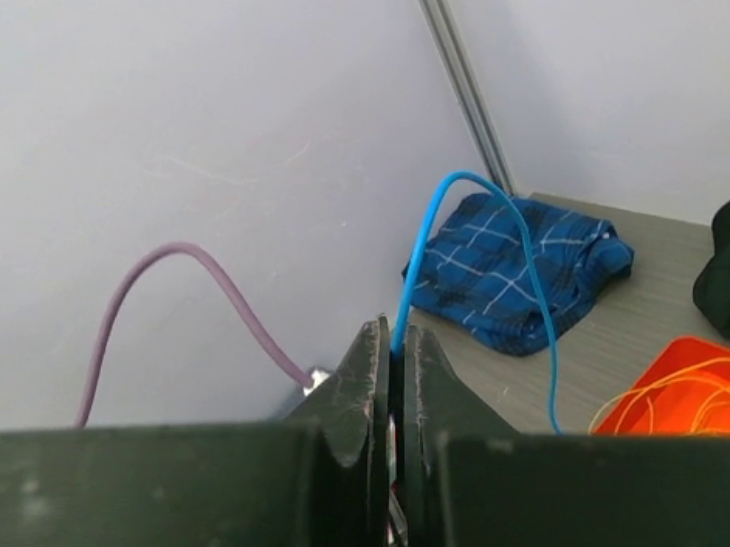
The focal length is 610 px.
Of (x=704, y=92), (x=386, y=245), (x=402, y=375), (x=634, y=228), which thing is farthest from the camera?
(x=386, y=245)

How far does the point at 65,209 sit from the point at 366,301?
462 millimetres

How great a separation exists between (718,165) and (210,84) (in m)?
0.652

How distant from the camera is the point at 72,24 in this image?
26.74 inches

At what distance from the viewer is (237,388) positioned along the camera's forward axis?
91.4 centimetres

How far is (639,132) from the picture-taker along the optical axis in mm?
798

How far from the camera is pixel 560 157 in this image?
955mm

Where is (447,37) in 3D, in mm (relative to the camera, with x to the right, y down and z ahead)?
(128, -367, 932)

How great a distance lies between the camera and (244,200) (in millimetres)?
841

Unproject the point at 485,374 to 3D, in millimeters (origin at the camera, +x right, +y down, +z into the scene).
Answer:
(162, 134, 800)

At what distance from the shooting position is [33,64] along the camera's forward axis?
670mm

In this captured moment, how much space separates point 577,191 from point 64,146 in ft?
2.430

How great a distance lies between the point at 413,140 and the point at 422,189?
0.085 meters

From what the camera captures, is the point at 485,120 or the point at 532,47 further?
the point at 485,120

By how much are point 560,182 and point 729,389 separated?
47.8cm

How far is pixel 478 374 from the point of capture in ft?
2.646

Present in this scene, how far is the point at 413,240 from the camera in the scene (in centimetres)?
102.7

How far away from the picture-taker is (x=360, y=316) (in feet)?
3.296

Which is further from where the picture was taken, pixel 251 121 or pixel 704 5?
pixel 251 121

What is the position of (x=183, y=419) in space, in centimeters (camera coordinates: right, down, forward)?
(-25.4, 20.5, 87.8)

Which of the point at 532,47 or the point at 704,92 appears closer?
the point at 704,92

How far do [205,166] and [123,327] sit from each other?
0.757 ft

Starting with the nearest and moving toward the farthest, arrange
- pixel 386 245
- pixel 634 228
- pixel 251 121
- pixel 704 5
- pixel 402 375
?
pixel 402 375
pixel 704 5
pixel 251 121
pixel 634 228
pixel 386 245
